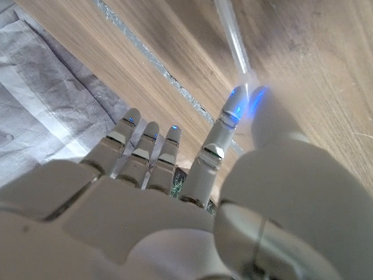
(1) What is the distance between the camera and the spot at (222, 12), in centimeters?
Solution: 14.0cm.
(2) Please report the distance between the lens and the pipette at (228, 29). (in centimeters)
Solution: 14.7cm.
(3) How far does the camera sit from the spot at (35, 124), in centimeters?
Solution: 38.5cm.
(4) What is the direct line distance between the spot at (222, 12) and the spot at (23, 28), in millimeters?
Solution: 448mm.
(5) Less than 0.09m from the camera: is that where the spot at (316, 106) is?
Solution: No.
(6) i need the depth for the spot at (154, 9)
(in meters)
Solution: 0.172m.
